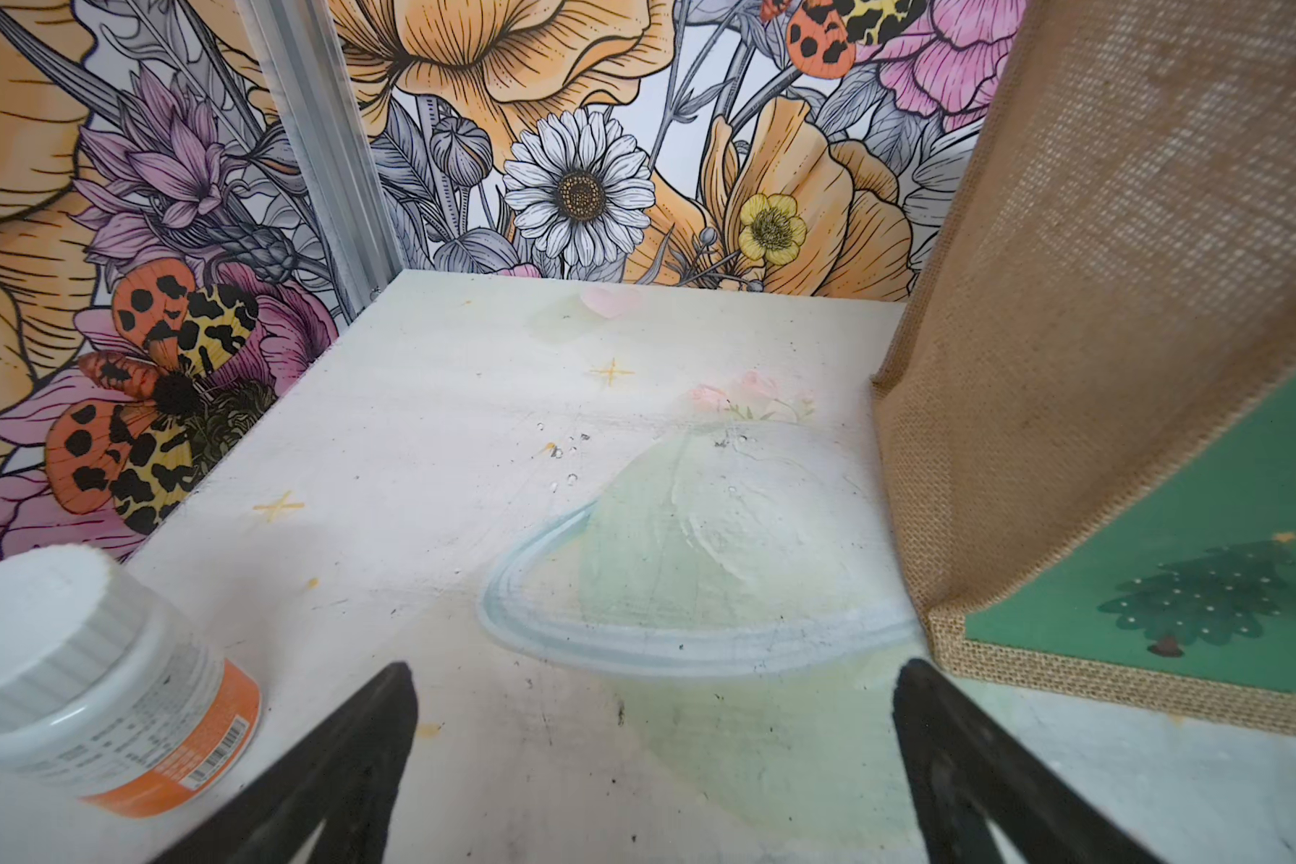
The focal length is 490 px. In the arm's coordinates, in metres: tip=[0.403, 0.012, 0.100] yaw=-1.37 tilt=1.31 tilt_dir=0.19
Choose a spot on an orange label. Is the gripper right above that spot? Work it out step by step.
Orange label: pixel (202, 752)
Spot straight below the gripper: (652, 814)
Error right in the image ≈ -0.140 m
Error up in the image ≈ 0.011 m
Image right, in the arm's axes = (cos(yaw), sin(yaw)) = (cos(-1.37), sin(-1.37)) = (0.199, -0.980)
Image up, in the arm's axes = (-sin(yaw), cos(yaw)) = (0.980, 0.199)
Move = error right × image right + error up × image up = -0.140 × (0.199, -0.980) + 0.011 × (0.980, 0.199) = (-0.017, 0.139) m
Target = tip + move = (0.403, 0.012) + (-0.017, 0.139) = (0.386, 0.151) m
Distance to move = √((-0.017)² + 0.139²) = 0.140 m
Lined up (within 0.02 m)? 0.140 ≥ 0.02, so no
